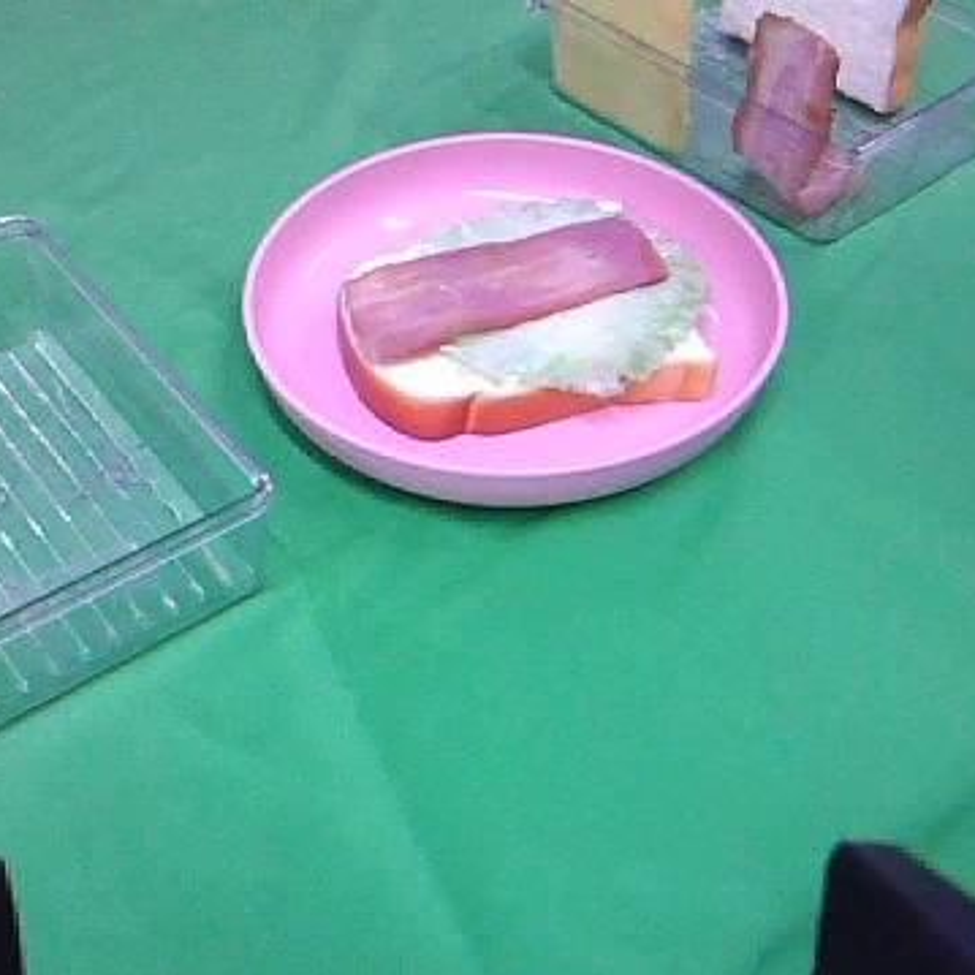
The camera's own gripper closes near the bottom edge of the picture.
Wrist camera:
* **required lateral move for the container at pixel 12,495:** Left
* **measured fingertip distance to the green cloth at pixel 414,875:** 279 millimetres
* **TCP to the container at pixel 12,495 along tool axis:** 378 millimetres
